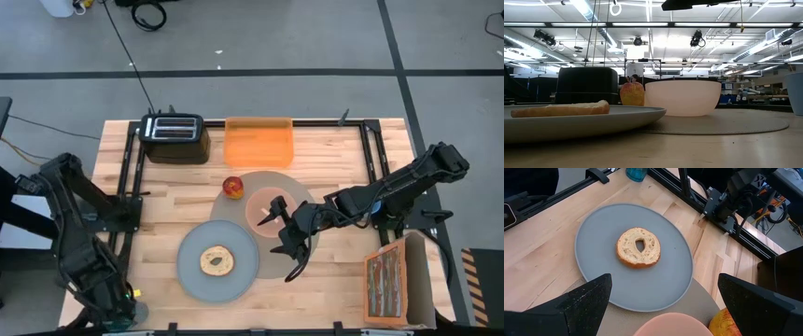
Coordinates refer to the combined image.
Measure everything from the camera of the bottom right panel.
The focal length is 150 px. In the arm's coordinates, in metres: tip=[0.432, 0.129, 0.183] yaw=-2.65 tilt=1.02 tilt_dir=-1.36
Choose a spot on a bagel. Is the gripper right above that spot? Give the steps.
Bagel: at (638, 246)
Going straight down, the gripper lands at: (613, 321)
Gap right in the image ≈ 0.033 m
Gap up in the image ≈ 0.161 m
Image right, in the arm's axes = (cos(yaw), sin(yaw)) = (cos(-2.65), sin(-2.65)) = (-0.882, -0.472)
Image up, in the arm's axes = (-sin(yaw), cos(yaw)) = (0.472, -0.882)
Move = gap right × image right + gap up × image up = 0.033 × (-0.882, -0.472) + 0.161 × (0.472, -0.882) = (0.047, -0.158) m
Target = tip + move = (0.432, 0.129) + (0.047, -0.158) = (0.479, -0.029) m
Length of the move = √(0.047² + (-0.158)²) = 0.165 m
Lined up (within 0.02 m)? 0.165 ≥ 0.02, so no
